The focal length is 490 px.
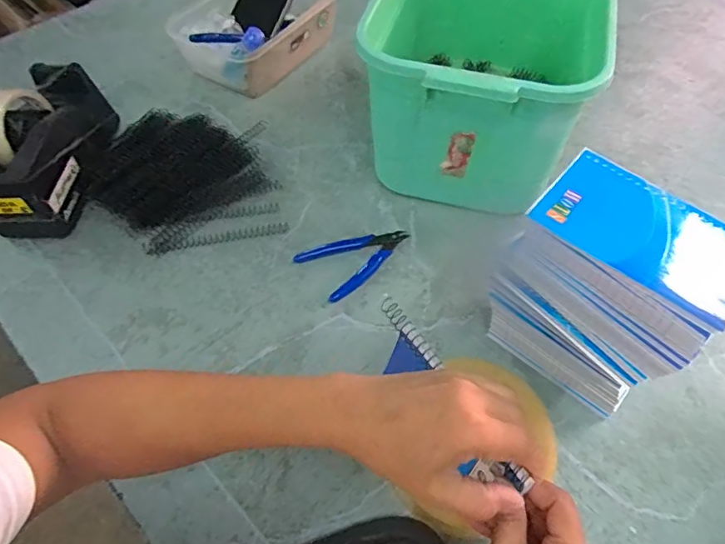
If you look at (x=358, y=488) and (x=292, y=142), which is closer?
(x=358, y=488)

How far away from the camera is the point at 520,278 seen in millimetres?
391

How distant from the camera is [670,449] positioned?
42.1 centimetres

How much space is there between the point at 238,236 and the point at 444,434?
1.274 feet

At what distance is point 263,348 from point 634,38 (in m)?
0.764

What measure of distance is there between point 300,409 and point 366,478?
15.9cm

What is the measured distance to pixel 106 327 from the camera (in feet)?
1.738

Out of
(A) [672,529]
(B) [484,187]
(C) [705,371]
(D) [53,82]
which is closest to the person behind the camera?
(A) [672,529]

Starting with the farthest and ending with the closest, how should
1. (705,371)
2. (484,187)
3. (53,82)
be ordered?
(53,82) → (484,187) → (705,371)

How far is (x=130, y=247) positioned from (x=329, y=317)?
0.250 metres

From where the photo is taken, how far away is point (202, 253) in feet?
1.864

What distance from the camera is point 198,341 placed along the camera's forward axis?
1.671 feet

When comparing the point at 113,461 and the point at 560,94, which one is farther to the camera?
the point at 560,94

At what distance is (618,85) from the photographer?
70.4cm

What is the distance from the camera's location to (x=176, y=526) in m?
0.415

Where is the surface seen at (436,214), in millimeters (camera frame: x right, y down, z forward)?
(90, -69, 587)

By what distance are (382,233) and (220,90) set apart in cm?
36.3

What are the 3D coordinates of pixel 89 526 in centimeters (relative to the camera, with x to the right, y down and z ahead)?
(-69.8, 65.4, 130.9)

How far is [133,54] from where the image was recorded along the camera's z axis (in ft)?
2.634

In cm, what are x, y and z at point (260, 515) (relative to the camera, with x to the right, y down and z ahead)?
(-8.3, 20.1, 41.4)

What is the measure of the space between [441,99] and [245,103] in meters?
0.367

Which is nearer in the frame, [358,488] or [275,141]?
[358,488]

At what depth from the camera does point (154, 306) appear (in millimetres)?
536
